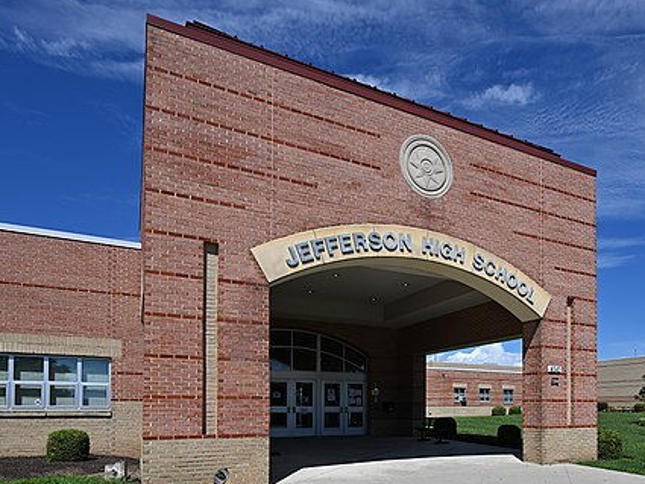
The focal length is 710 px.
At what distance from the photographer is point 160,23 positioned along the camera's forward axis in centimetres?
1306

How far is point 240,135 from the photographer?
45.0ft

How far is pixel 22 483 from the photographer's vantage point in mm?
12727

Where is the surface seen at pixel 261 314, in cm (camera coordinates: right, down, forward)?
(-116, 139, 1349)

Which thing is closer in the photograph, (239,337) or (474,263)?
(239,337)

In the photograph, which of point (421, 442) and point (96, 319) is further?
point (421, 442)

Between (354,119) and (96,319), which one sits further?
(96,319)

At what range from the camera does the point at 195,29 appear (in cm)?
1361

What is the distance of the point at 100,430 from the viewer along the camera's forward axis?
18746 mm

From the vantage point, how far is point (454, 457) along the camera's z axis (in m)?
18.7

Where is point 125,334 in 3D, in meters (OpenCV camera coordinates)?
(-5.50, 2.58, 19.57)

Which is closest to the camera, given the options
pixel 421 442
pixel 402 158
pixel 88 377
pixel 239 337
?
pixel 239 337

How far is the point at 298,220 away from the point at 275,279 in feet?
4.31

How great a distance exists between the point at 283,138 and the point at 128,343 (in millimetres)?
8596

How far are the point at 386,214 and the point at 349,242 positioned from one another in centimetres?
125

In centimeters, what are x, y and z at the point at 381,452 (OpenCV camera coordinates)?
(168, 598, 2005)

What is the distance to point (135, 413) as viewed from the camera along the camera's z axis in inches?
763

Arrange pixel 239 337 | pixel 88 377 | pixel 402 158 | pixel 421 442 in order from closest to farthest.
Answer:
pixel 239 337 < pixel 402 158 < pixel 88 377 < pixel 421 442

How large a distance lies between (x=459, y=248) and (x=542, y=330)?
3.56 m

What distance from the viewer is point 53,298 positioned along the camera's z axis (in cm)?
1852

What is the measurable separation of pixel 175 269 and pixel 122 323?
7.72 meters

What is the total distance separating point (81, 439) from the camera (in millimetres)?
16580

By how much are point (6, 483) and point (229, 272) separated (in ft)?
18.3
